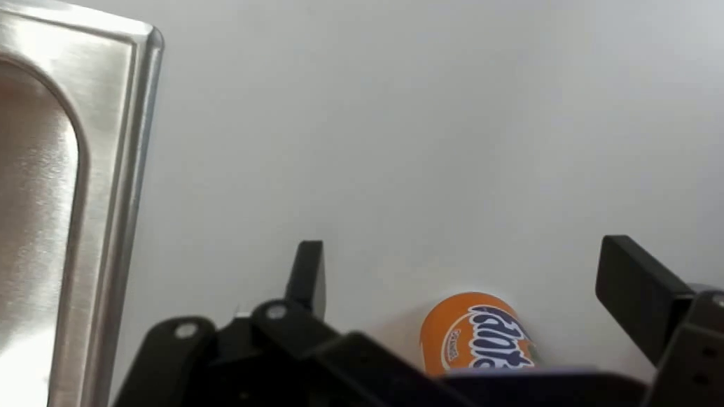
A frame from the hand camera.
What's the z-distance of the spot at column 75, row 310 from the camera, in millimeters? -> 283 millimeters.
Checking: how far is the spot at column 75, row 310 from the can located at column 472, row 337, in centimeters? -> 21.3 centimeters.
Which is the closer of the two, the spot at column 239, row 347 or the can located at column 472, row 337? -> The spot at column 239, row 347.
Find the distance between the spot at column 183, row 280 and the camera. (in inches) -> 11.3 inches.
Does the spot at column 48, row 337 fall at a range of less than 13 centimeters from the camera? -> No.
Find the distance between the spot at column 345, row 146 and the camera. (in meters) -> 0.271 meters.
